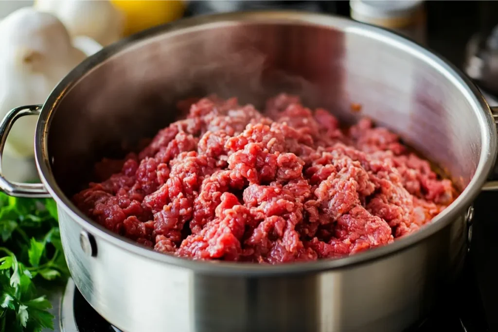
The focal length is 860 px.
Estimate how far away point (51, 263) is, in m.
0.495
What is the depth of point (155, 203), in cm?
47.0
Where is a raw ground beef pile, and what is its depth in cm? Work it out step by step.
Pixel: (265, 187)
Edges: (74, 199), (450, 184)
Size in the image = √((450 − 74)² + (199 − 184)²) = 376 px
Actual size ≈ 20.5 cm
Depth = focal length × actual size / size in the image = 860 × 20.5 / 376 = 46.9 cm
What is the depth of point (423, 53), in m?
0.527
